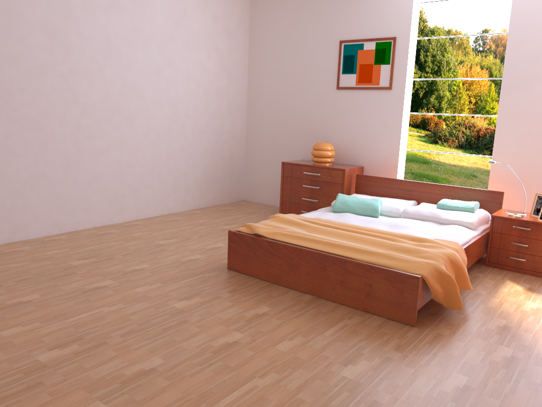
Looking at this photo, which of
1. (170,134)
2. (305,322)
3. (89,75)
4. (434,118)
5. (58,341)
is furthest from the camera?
(434,118)

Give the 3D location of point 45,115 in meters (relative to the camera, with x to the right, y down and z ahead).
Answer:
(-1.91, -0.75, 3.99)

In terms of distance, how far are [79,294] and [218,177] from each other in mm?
3085

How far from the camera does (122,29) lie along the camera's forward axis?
14.6ft

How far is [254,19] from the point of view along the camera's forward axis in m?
5.78

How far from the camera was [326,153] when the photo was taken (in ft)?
16.6

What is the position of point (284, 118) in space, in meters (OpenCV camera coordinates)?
(0.16, -1.03, 5.69)

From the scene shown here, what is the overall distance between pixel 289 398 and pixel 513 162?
334cm

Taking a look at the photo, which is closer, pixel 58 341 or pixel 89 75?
pixel 58 341

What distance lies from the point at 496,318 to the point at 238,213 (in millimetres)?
3169

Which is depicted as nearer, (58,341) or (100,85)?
(58,341)

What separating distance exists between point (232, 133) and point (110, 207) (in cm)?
190

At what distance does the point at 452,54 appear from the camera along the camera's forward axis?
6.35 meters

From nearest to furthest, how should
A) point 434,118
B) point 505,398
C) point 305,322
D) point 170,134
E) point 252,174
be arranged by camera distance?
point 505,398 → point 305,322 → point 170,134 → point 252,174 → point 434,118

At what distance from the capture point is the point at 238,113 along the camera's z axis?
5.92 metres

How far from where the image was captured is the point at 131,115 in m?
4.67

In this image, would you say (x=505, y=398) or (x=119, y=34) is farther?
(x=119, y=34)

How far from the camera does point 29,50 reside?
3807mm

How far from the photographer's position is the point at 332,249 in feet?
9.80

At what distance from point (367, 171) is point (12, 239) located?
3485 millimetres

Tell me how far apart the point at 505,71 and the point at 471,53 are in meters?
2.28

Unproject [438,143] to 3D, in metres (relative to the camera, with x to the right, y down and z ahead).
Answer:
(2.35, -0.84, 6.59)

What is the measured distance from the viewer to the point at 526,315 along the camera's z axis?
2874 millimetres
